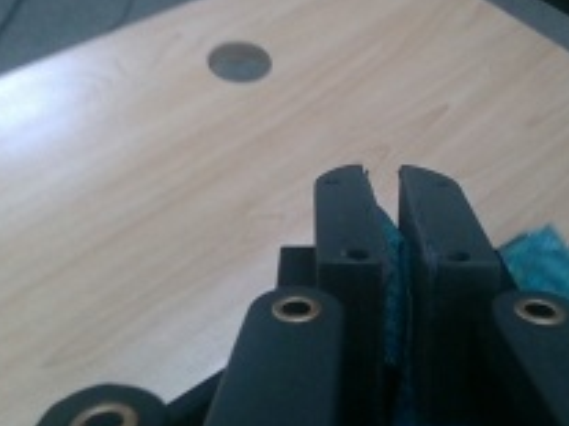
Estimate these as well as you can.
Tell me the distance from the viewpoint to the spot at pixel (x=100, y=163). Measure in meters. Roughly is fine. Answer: 0.39
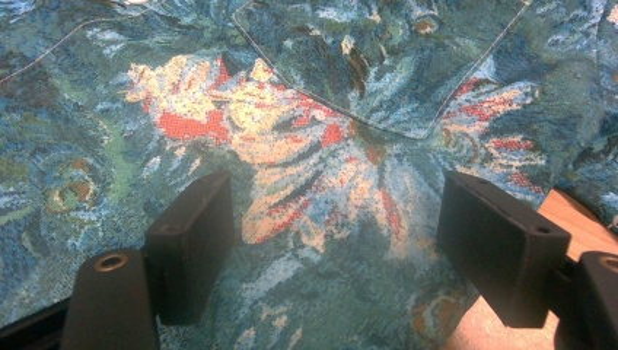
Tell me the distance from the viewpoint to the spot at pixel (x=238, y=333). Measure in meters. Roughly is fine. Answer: 0.10
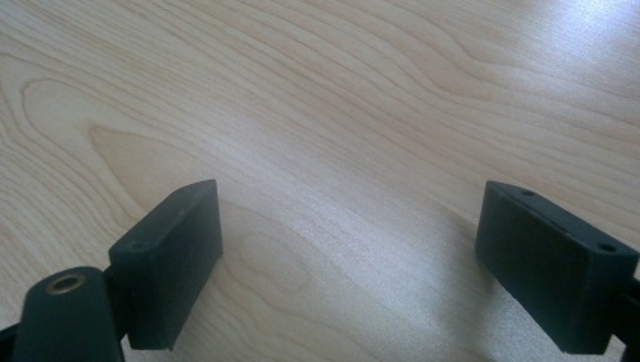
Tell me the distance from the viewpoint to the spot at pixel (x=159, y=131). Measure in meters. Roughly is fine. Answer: 0.12
